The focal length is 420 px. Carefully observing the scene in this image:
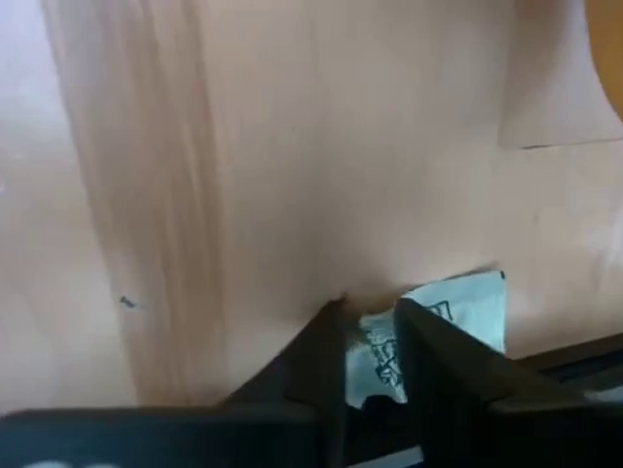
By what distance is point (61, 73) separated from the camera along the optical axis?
8.2 cm

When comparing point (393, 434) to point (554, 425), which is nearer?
point (554, 425)

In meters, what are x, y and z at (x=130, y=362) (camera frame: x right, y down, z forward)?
(-0.046, 0.032, 0.108)

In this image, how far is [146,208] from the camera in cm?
9.5

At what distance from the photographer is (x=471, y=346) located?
75 millimetres

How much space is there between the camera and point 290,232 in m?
0.108

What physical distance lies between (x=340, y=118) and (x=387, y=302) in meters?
0.055

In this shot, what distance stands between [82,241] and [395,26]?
86 mm

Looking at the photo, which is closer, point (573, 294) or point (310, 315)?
point (310, 315)

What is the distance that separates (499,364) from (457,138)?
2.59 inches

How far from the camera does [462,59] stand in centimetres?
10.5

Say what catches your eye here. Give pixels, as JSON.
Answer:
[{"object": "packet", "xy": [454, 312]}]

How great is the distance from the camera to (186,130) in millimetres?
92

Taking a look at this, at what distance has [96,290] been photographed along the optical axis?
0.323ft

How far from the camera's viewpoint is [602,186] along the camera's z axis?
13.1 centimetres

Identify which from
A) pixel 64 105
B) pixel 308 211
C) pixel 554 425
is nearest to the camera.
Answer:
pixel 554 425

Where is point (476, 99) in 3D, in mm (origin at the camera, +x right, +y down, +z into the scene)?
(44, -36, 110)

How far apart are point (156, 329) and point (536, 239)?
116mm
